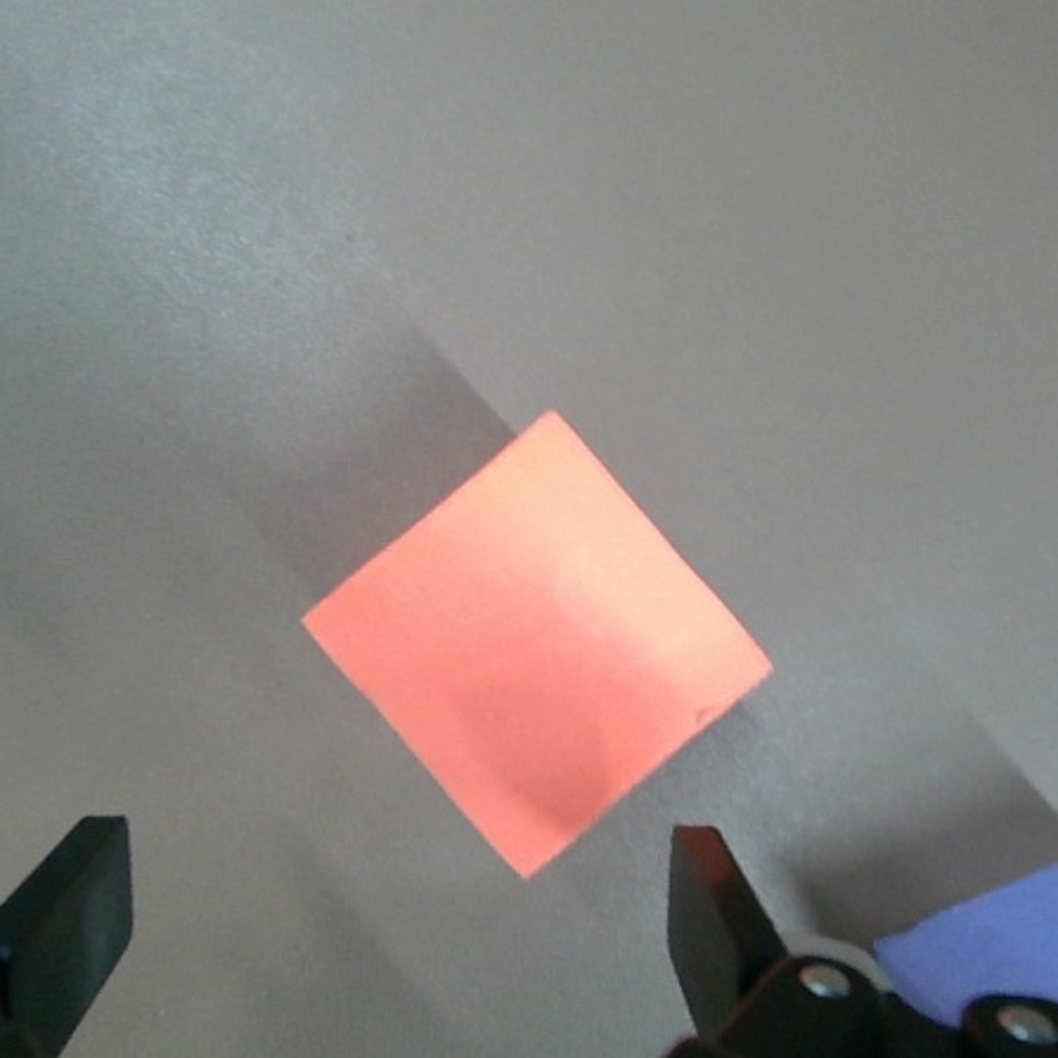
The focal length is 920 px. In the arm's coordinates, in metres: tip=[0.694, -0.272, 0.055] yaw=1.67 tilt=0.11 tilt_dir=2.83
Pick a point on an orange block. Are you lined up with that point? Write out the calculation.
Orange block: pixel (538, 637)
Where the gripper would land: (407, 783)
Offset right in the picture ~ 0.026 m
Offset up in the picture ~ 0.041 m
Picture right, in the arm's axes = (cos(yaw), sin(yaw)) = (cos(1.67), sin(1.67)) = (-0.099, 0.995)
Picture up, in the arm's axes = (-sin(yaw), cos(yaw)) = (-0.995, -0.099)
Move = offset right * picture right + offset up * picture up = 0.026 * (-0.099, 0.995) + 0.041 * (-0.995, -0.099) = (-0.043, 0.022) m
Target = tip + move = (0.694, -0.272) + (-0.043, 0.022) = (0.651, -0.250) m
Distance to move = sqrt((-0.043)**2 + 0.022**2) = 0.048 m
Lined up (within 0.02 m)? 0.048 >= 0.02, so no
